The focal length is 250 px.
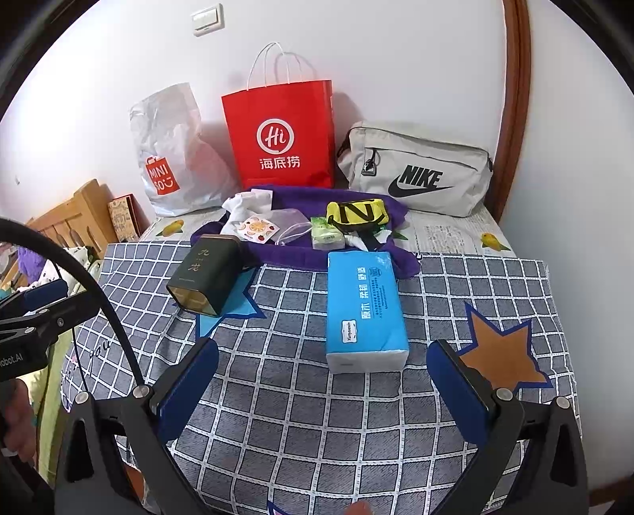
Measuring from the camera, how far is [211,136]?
0.608 meters

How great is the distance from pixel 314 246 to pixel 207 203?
321 millimetres

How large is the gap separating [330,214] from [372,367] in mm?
269

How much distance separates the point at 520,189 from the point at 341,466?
0.751 m

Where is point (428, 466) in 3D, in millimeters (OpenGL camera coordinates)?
(113, -212, -163)

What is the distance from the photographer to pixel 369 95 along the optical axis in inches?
20.18

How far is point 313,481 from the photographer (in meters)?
0.172

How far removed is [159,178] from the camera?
18.74 inches

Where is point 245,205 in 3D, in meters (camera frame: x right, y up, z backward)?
(-0.140, 0.103, -0.461)

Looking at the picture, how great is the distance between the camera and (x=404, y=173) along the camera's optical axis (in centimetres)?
47.3

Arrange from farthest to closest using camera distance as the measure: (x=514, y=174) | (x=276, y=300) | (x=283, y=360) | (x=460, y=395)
(x=514, y=174), (x=276, y=300), (x=283, y=360), (x=460, y=395)

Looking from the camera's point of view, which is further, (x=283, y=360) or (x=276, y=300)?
(x=276, y=300)

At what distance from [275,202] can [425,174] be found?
34.0 centimetres

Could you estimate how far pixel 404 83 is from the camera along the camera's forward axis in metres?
0.476

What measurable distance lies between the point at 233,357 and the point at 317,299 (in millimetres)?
146

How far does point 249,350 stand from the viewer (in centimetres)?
29.6

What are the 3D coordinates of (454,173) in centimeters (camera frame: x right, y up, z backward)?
(29.6, 18.6, -45.3)

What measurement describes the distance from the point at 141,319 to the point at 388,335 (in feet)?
1.295

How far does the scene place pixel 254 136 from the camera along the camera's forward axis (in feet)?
1.624

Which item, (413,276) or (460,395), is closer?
(460,395)

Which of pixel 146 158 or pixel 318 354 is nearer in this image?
pixel 318 354

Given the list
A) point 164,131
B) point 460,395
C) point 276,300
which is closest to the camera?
point 460,395

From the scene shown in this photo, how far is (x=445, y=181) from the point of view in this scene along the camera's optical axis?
46.0cm
